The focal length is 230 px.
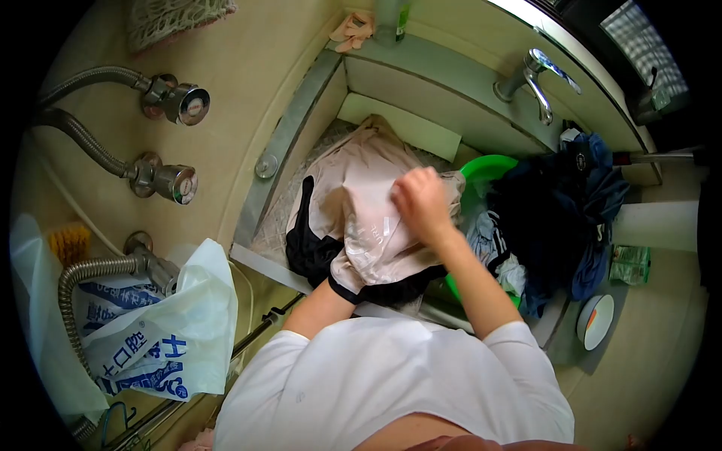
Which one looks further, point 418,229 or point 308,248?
point 308,248

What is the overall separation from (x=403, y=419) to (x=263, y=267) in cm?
34.5

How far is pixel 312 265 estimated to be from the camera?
1.221 ft

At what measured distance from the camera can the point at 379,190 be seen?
369 millimetres

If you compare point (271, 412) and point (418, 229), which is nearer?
point (271, 412)

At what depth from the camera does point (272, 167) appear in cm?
39.3

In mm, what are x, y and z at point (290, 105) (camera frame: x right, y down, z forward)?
(-143, -248, 387)

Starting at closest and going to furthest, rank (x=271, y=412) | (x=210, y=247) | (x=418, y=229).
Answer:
(x=271, y=412)
(x=210, y=247)
(x=418, y=229)

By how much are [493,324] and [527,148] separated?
1.596 feet

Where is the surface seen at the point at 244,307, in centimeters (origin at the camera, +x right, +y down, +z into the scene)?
(-31.3, 19.5, 52.4)

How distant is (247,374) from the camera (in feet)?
0.660

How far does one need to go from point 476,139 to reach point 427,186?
359mm

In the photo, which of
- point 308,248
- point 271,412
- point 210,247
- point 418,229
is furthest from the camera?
point 308,248

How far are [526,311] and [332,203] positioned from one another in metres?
0.547

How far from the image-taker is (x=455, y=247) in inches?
13.37

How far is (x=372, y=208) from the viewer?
0.354 meters

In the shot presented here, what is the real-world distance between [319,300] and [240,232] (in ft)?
0.667

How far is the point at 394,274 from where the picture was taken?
1.181 ft

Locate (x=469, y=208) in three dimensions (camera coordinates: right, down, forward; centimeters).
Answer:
(27.6, -6.4, 56.1)

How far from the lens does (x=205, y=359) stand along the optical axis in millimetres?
175

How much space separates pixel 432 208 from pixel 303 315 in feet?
0.833

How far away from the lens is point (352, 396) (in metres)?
0.180
